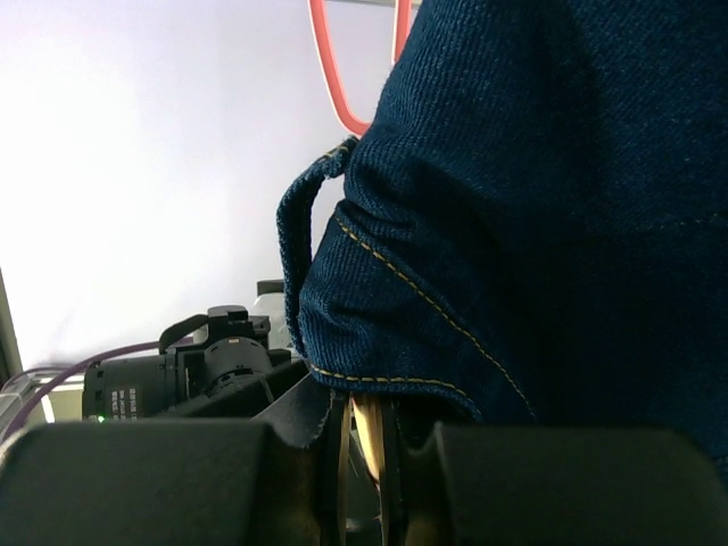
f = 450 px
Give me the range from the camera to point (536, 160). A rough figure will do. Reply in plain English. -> Approximately 12 centimeters.
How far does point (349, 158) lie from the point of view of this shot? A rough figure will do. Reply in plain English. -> Somewhere near 11 centimeters.
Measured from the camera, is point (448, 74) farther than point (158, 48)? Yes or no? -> no
